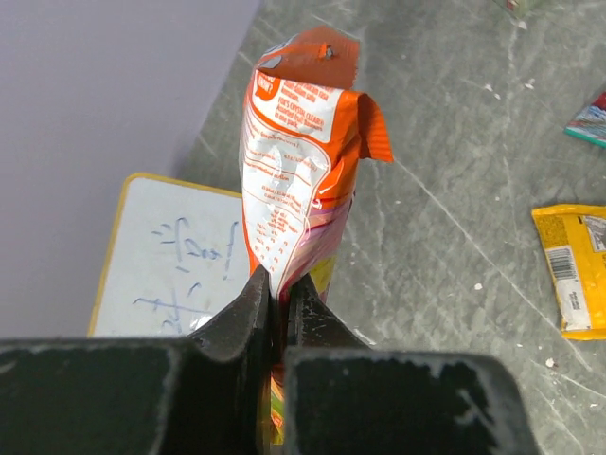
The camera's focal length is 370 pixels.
| sensor-to-orange packet at (294, 161) distance | 0.104 metres. |
| the orange packet at (294, 161) to the yellow packet at (571, 270) straight line | 0.356 metres. |
| true distance the white board at (175, 261) to the surface at (483, 300) | 0.367 metres. |
| depth to the white board at (175, 261) | 0.475 metres. |
| 3D distance between the surface at (21, 301) and the surface at (474, 147) | 0.635 metres. |
